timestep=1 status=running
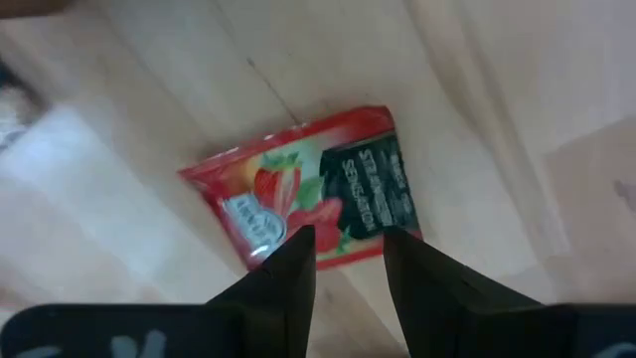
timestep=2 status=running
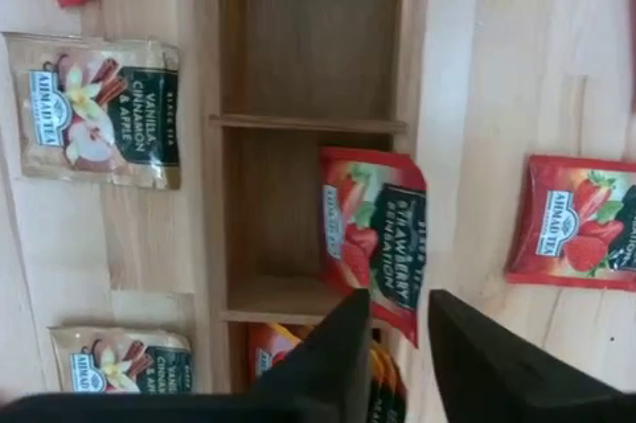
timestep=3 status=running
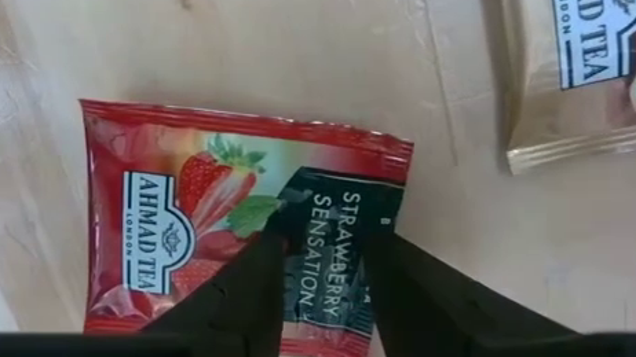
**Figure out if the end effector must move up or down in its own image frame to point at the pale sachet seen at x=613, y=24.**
up

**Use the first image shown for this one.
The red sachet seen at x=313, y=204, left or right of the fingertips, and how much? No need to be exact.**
left 13 mm

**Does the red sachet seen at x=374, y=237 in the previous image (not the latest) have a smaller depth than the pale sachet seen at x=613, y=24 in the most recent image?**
no

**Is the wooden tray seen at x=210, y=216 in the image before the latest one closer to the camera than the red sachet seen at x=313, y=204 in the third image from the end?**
no

